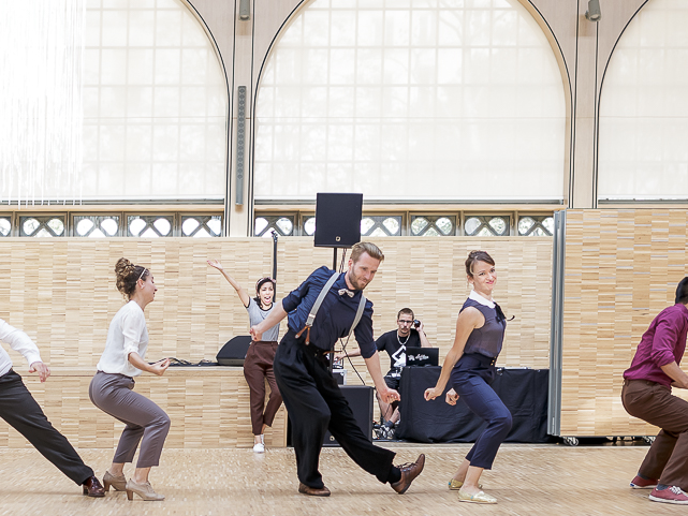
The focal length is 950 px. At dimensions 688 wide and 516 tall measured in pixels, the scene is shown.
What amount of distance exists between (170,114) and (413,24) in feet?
13.2

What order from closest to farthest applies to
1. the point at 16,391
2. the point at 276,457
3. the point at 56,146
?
the point at 16,391 < the point at 276,457 < the point at 56,146

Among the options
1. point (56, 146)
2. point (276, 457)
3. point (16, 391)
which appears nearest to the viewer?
point (16, 391)

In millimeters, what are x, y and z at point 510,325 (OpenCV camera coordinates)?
(1974, 855, 12037)

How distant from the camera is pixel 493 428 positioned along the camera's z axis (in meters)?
5.49

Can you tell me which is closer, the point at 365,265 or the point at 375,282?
the point at 365,265

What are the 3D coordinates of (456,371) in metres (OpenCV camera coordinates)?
(0.63, 0.67, 5.62)

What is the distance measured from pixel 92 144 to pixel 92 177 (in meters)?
0.52

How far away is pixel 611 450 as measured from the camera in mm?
9142

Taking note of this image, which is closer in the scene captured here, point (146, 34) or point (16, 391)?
point (16, 391)

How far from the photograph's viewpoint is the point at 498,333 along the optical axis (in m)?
5.59

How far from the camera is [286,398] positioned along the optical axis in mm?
5492

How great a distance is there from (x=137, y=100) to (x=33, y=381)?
6.75 meters

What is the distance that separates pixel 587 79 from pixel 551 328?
6682mm

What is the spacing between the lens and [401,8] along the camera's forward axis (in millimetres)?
15542

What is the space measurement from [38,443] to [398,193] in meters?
10.6

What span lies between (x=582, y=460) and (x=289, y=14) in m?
9.28

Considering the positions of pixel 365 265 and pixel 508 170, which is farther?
pixel 508 170

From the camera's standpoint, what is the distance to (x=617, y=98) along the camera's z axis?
15.7 meters

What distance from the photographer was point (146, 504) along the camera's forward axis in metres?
5.04

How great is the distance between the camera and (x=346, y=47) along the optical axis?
15288 mm

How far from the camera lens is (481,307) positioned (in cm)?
553

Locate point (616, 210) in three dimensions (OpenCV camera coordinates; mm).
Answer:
(2619, -424, 10055)
